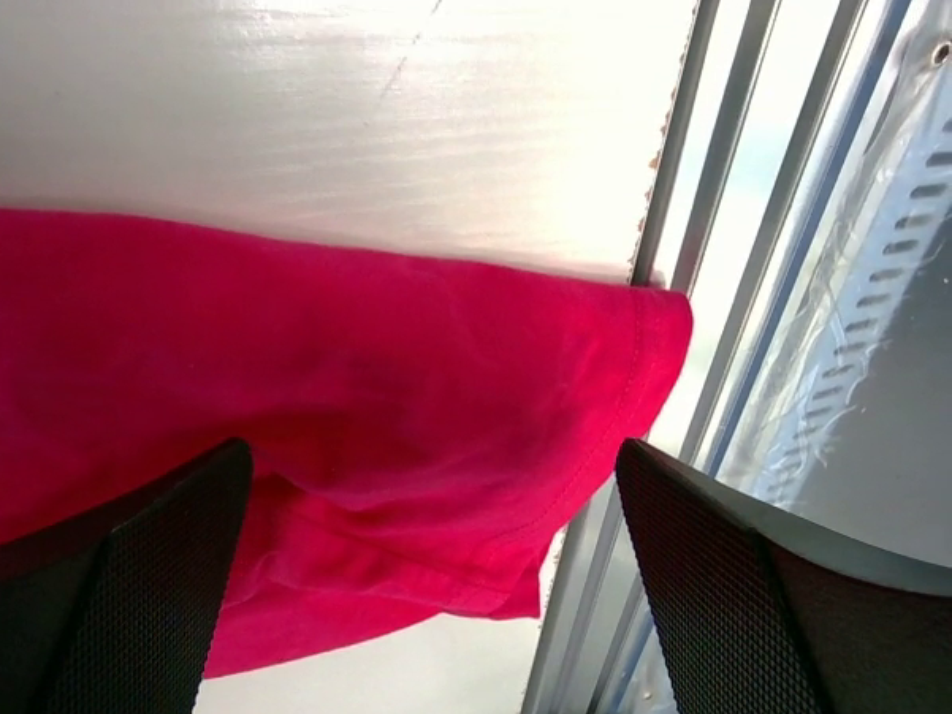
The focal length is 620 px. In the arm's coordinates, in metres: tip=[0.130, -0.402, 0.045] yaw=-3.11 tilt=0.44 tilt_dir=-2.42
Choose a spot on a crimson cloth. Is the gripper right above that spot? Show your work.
Crimson cloth: at (433, 409)
Spot straight below the gripper: (422, 434)
Gap right in the picture ≈ 0.004 m
Gap up in the picture ≈ 0.006 m
Picture right, in the arm's axes = (cos(yaw), sin(yaw)) = (cos(-3.11), sin(-3.11)) = (-1.000, -0.032)
Picture up, in the arm's axes = (-sin(yaw), cos(yaw)) = (0.032, -1.000)
Move = gap right × picture right + gap up × picture up = 0.004 × (-1.000, -0.032) + 0.006 × (0.032, -1.000) = (-0.004, -0.006) m
Target = tip + move = (0.130, -0.402) + (-0.004, -0.006) = (0.126, -0.408) m
Length of the move = √((-0.004)² + (-0.006)²) = 0.007 m
Lined up (within 0.02 m)? 0.007 < 0.02, so yes
